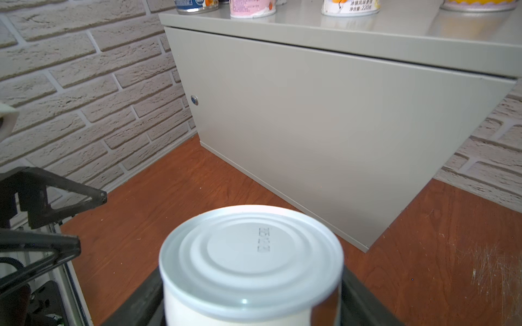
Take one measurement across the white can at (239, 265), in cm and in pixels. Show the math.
True size: about 6.9 cm
Edges: (159, 265), (343, 265)
Apparent size = 343 - 159 = 184 px
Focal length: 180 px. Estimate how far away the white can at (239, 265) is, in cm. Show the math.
Depth = focal length * true size / apparent size = 180 * 6.9 / 184 = 6.8 cm
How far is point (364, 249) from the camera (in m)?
0.365
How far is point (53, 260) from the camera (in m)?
0.144
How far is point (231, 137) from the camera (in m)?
0.474
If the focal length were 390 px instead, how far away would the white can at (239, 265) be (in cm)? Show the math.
Depth = focal length * true size / apparent size = 390 * 6.9 / 184 = 14.6 cm
